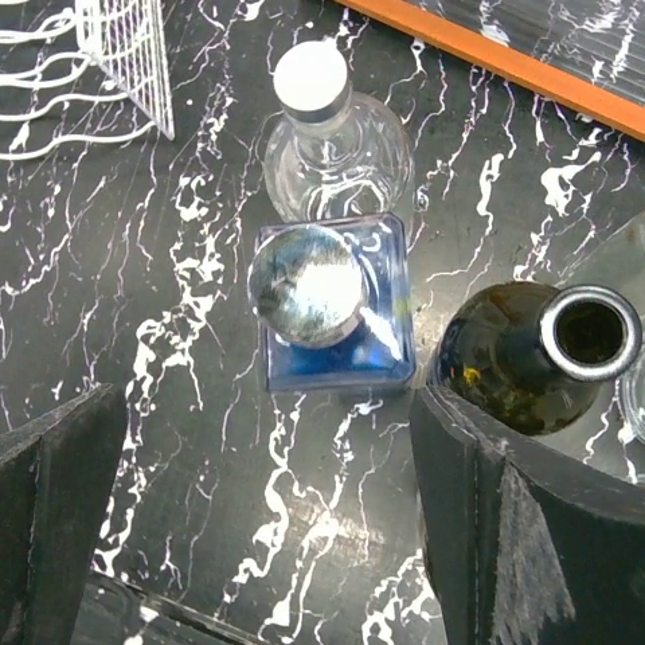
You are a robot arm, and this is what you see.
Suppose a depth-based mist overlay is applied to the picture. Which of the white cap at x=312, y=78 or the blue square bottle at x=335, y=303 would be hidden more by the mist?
the white cap
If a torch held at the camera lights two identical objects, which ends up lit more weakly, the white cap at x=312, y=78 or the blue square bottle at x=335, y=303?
the white cap
